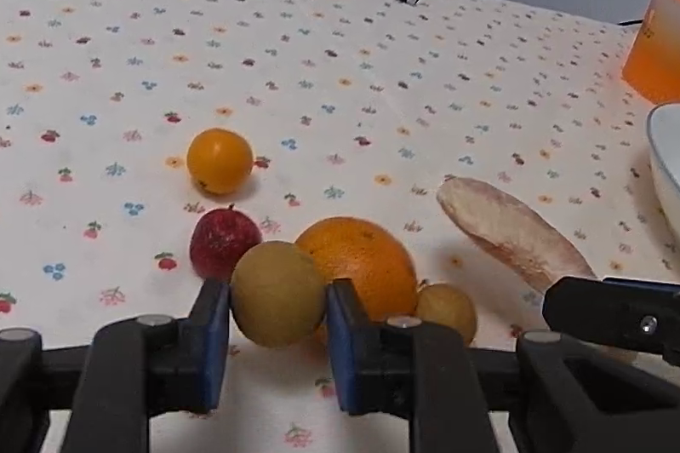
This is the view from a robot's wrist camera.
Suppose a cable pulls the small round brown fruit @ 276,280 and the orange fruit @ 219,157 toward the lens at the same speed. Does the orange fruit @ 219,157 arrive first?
no
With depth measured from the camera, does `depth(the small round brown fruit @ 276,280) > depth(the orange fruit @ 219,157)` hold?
no
